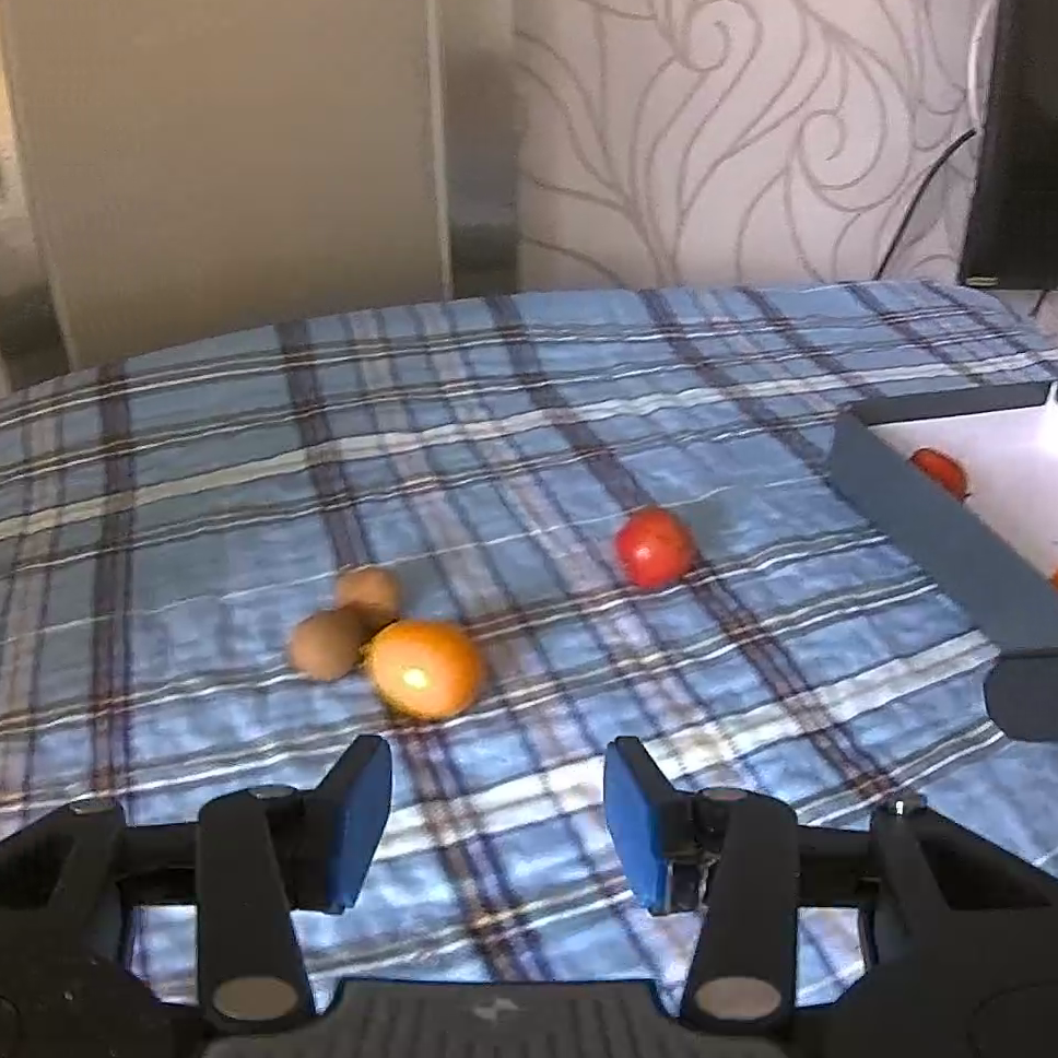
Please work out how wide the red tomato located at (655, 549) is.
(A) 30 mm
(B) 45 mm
A
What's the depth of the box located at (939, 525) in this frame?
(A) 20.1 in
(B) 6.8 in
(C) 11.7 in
C
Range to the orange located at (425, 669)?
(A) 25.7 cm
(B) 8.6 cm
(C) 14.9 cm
A
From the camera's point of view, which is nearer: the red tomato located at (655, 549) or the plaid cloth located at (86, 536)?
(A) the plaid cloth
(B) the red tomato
B
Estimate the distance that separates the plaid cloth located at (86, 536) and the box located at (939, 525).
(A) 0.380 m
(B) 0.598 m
A
